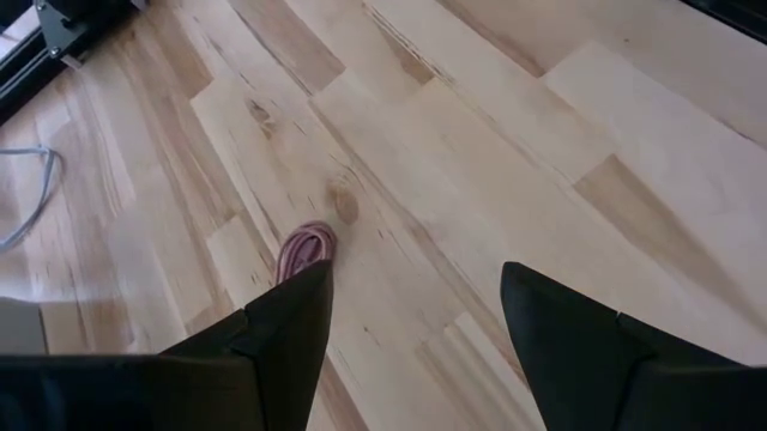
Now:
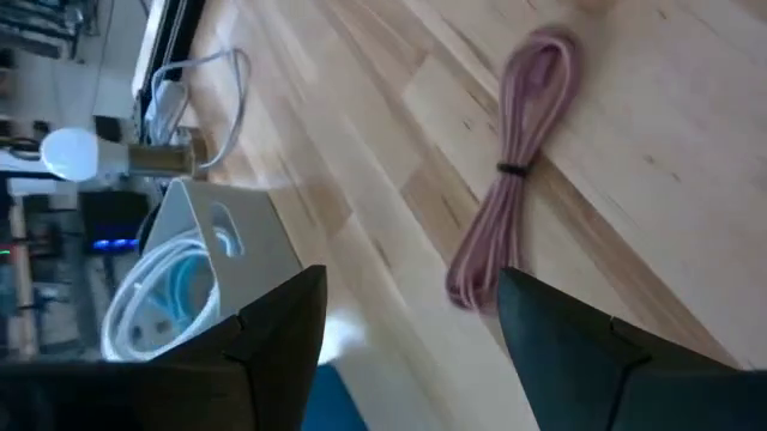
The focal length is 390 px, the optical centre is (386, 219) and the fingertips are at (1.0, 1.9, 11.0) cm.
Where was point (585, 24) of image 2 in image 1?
[340, 226]
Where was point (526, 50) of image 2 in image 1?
[300, 235]
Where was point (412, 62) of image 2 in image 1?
[222, 216]
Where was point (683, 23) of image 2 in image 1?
[390, 242]
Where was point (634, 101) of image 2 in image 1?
[361, 285]
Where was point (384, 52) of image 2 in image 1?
[201, 200]
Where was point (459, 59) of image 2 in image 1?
[257, 226]
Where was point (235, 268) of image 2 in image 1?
out of view
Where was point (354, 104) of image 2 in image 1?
[163, 237]
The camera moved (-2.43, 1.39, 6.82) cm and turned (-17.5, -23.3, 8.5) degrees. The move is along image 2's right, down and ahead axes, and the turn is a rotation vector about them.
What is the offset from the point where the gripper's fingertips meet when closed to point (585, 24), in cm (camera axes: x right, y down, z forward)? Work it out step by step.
Same point in image 1: (340, 226)
Lens distortion: small
Corrected for the turn = (340, 226) rotated by (17.5, 23.3, -8.5) degrees = (496, 95)
Disparity in x = 496 - 585 = -89 px
Pixels from centre = 496 - 386 = 110 px
Depth = (focal length * move right - pixels from centre * move ahead) / disparity = (390 * (-2.43) - 110 * 6.82) / (-89) = (-947.7 - 750.2) / (-89) = -1697.9 / (-89) = 19.1 cm
Right of the camera ~ 9.9 cm
Down from the camera ~ -9.7 cm
Offset = (right, down, depth) - fingertips = (9.9, -9.7, 19.1) - (1.0, 1.9, 11.0) = (8.9, -11.6, 8.1) cm
Is that point where the fingertips would close? no
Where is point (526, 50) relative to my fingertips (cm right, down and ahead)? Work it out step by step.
Same point in image 1: (300, 235)
Lens distortion: small
Corrected for the turn = (300, 235) rotated by (17.5, 23.3, -8.5) degrees = (456, 113)
Disparity in x = 456 - 526 = -70 px
Pixels from centre = 456 - 386 = 70 px
Depth = (focal length * move right - pixels from centre * move ahead) / disparity = (390 * (-2.43) - 70 * 6.82) / (-70) = (-947.7 - 477.4) / (-70) = -1425.1 / (-70) = 20.4 cm
Right of the camera ~ 7.4 cm
Down from the camera ~ -8.9 cm
Offset = (right, down, depth) - fingertips = (7.4, -8.9, 20.4) - (1.0, 1.9, 11.0) = (6.4, -10.8, 9.4) cm
Is that point where the fingertips would close? no
